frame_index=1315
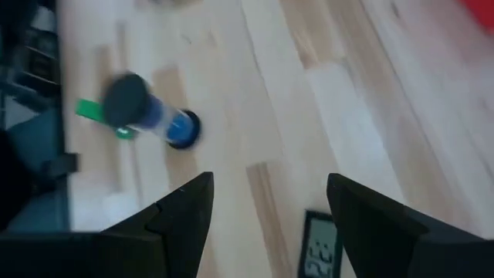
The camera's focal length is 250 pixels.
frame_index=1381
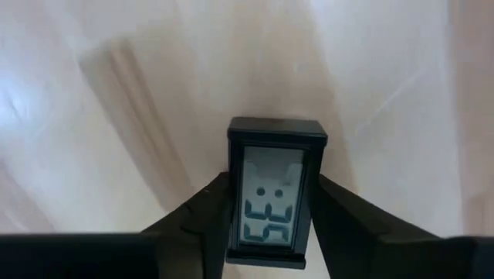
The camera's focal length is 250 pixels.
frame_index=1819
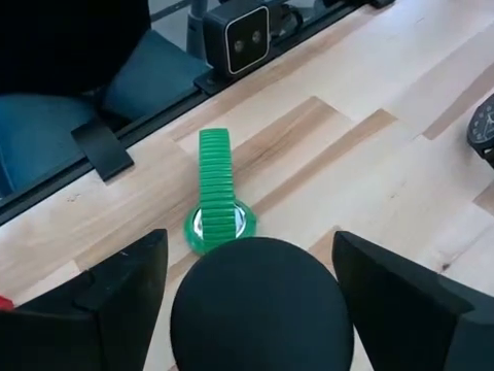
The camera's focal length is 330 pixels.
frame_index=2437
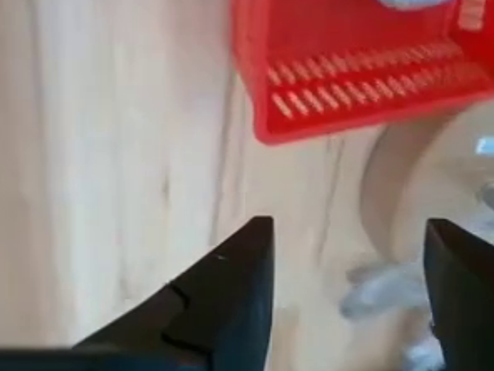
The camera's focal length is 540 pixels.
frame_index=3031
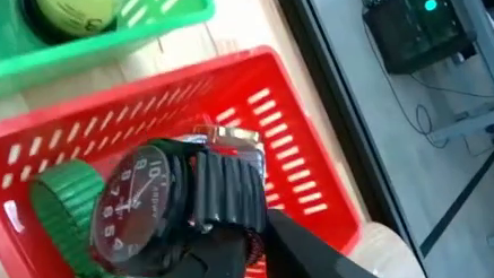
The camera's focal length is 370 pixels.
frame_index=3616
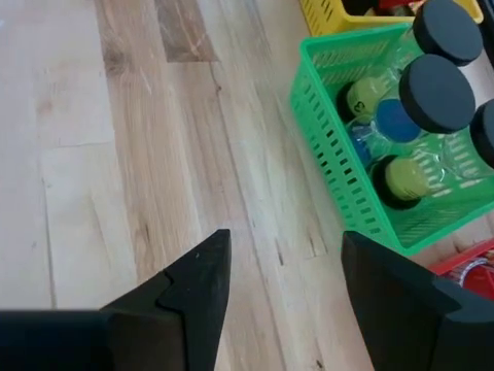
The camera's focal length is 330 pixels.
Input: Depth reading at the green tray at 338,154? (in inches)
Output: 8.9 inches
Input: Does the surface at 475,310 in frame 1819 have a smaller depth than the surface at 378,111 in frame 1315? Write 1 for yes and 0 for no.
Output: 1
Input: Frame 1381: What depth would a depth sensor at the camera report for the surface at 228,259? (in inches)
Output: 4.0 inches
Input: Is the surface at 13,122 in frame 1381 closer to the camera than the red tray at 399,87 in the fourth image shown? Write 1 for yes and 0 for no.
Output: 1
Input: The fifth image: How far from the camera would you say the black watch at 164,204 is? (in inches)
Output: 3.5 inches
